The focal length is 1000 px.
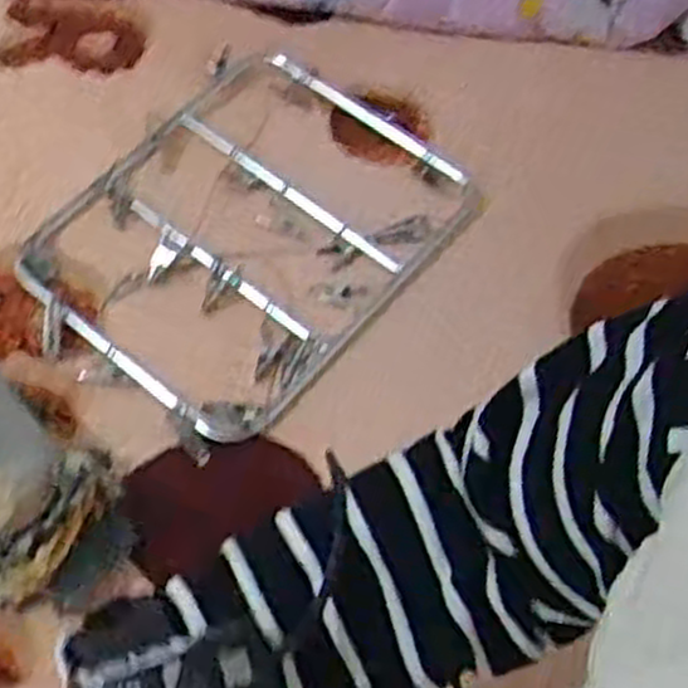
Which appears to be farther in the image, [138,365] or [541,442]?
[138,365]

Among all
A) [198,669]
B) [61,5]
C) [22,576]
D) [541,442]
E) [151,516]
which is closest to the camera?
[198,669]

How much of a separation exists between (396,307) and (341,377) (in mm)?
81

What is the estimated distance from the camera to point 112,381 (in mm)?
748

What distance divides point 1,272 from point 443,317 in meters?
0.355

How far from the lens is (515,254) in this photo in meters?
0.861

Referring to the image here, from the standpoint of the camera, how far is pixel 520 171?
110.5 cm

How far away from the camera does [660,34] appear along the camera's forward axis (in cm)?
100.2

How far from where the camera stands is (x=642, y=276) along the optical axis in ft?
2.788

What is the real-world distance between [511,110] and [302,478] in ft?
1.720

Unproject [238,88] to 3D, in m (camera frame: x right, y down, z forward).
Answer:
(-0.096, -0.231, 0.893)

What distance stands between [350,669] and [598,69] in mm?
787

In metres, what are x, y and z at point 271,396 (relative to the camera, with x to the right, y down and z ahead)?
(-0.055, 0.039, 0.751)

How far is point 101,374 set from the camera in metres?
0.751

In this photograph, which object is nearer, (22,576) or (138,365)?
(22,576)

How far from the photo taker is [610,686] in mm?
272

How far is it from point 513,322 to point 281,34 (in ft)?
1.291

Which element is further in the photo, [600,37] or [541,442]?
[600,37]

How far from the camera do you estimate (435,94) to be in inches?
41.40

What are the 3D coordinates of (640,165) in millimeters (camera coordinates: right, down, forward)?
(320, -194, 1099)

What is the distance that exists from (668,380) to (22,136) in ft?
2.313

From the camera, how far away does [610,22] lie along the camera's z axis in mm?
996

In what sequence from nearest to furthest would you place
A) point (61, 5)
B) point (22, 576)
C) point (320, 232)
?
point (22, 576), point (320, 232), point (61, 5)
